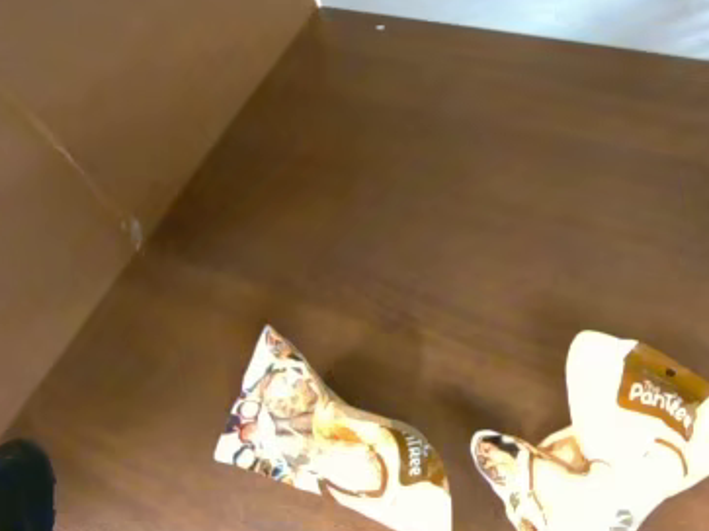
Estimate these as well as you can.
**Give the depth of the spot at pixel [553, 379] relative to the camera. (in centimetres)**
52.4

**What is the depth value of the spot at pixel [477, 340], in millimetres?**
562

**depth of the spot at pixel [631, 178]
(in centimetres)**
60.8

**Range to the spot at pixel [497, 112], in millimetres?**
701

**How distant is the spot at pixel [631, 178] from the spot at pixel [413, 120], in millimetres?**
255

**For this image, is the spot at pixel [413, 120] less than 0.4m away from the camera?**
Nope

